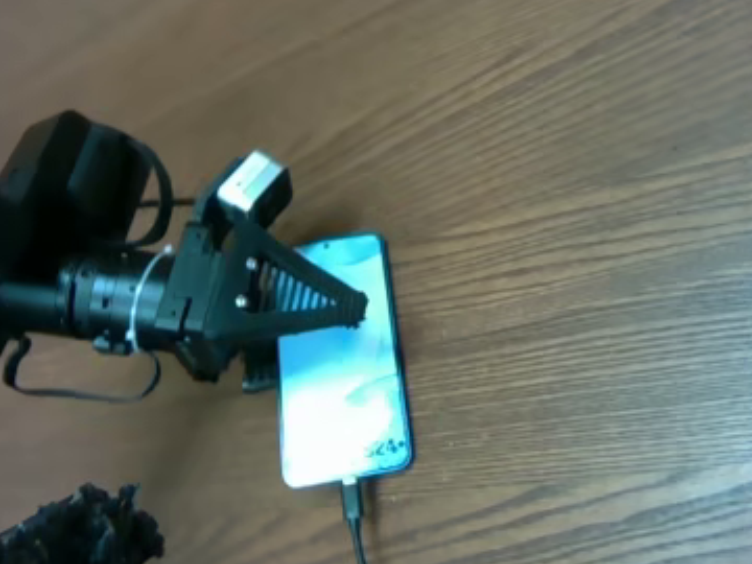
[request] Is the phone near <343, 387> positioned to the left or right of the gripper in this frame?
[reply] left
[request] Along the gripper's axis, how far is the phone near <343, 387> ahead of the jaws, in cm?
[reply] 27.8
